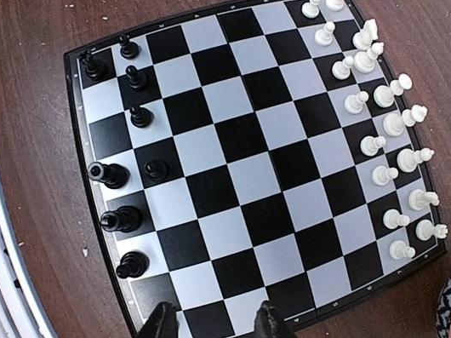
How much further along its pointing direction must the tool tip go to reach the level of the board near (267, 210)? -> 109 millimeters ahead.
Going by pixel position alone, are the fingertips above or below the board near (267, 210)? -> The fingertips appear below the board near (267, 210) in the frame.
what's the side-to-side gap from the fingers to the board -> Should be 39 millimeters to the right.
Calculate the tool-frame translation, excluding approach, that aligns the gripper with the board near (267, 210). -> It's 39 millimeters to the right and 28 millimeters down in the gripper's frame.
